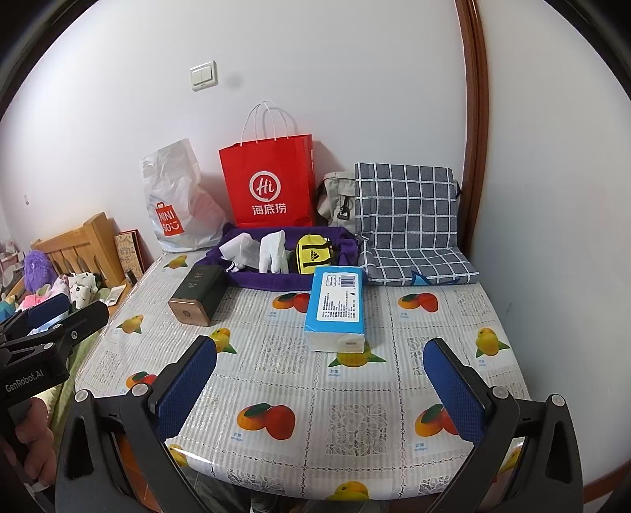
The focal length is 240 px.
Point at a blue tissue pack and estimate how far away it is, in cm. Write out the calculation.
Pixel: (334, 321)
Opposite edges: (307, 308), (362, 309)
Size in the image = √((362 − 307)² + (309 − 308)²) = 55 px
True size ≈ 8.6 cm
Distance = focal length × true size ÷ size in the image = 240 × 8.6 ÷ 55 = 37.5 cm
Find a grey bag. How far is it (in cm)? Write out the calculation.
Pixel: (336, 191)
Opposite edges: (336, 171), (336, 226)
Size in the image = 226 − 171 = 55 px
True size ≈ 14.5 cm
Distance = focal length × true size ÷ size in the image = 240 × 14.5 ÷ 55 = 63.3 cm
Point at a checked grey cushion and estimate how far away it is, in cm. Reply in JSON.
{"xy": [406, 209], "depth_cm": 55.0}
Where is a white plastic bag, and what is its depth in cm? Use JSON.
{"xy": [187, 219], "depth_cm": 57.1}
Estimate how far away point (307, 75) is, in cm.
51.4
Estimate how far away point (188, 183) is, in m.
0.53
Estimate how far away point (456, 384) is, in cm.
7.4
